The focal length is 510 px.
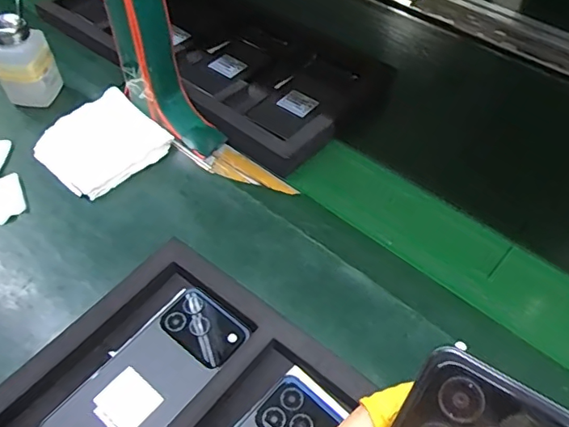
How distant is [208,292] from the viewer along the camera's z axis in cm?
44.6

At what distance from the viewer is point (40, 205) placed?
0.530 m

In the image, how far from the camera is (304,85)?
679mm

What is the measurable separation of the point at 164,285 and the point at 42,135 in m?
0.251

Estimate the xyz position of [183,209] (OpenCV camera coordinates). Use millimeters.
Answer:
(-105, -5, 533)

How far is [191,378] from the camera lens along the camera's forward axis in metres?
0.394

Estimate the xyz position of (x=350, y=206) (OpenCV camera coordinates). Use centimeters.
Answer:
(7.1, -0.7, 55.7)

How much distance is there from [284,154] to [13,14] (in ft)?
1.095

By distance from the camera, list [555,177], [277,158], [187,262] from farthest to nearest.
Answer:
[555,177] > [277,158] > [187,262]

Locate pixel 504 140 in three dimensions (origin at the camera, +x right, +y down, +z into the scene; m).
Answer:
(0.348, -0.116, 0.818)

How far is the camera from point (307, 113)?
620mm

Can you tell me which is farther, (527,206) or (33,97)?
(527,206)

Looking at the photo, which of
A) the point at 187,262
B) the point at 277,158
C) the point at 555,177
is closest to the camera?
the point at 187,262

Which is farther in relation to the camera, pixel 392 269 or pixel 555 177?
pixel 555 177

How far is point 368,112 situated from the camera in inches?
27.05

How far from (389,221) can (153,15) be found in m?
0.325

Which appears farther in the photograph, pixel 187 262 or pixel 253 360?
pixel 187 262

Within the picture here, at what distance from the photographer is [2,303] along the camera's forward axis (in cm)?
45.5

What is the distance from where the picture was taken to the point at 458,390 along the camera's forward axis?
7.95 inches

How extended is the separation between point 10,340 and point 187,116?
0.295m

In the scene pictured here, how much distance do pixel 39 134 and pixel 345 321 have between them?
15.69 inches

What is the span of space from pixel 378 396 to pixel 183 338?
23.3cm

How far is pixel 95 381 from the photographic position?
396 mm
